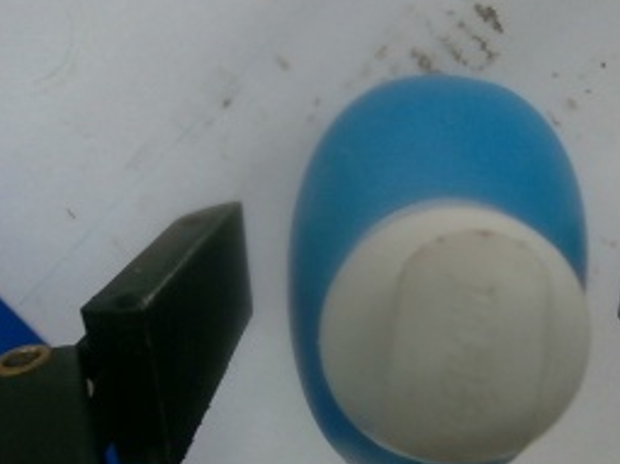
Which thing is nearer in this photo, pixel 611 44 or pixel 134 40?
pixel 611 44

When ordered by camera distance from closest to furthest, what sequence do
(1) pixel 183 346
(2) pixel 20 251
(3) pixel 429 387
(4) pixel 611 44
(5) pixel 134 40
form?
1. (3) pixel 429 387
2. (1) pixel 183 346
3. (4) pixel 611 44
4. (5) pixel 134 40
5. (2) pixel 20 251

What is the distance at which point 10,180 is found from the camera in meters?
0.274

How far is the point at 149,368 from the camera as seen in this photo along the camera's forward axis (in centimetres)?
7.6

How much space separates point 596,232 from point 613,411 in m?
0.093

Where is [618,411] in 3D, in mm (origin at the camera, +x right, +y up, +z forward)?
(154, -91, 246)

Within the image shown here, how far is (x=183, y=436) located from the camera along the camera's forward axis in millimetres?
85

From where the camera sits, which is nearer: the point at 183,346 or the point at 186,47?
the point at 183,346

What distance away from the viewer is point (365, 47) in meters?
0.236

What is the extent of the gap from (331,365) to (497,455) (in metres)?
0.022

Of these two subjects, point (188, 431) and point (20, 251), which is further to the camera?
point (20, 251)

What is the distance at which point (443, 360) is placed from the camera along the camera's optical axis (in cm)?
5.5

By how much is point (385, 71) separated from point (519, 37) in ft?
0.204

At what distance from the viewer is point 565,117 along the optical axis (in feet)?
0.744

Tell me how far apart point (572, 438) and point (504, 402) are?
242 mm

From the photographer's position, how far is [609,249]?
0.234 m

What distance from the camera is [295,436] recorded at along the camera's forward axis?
274 mm

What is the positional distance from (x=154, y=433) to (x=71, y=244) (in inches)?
8.54

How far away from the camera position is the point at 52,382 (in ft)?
0.224

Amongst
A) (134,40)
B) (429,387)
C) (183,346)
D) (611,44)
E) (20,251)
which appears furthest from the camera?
(20,251)

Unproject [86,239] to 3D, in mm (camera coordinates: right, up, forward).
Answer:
(-107, -3, 273)

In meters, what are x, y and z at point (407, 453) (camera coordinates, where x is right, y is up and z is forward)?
(0.012, -0.026, 0.062)

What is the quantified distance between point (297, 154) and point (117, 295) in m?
0.178
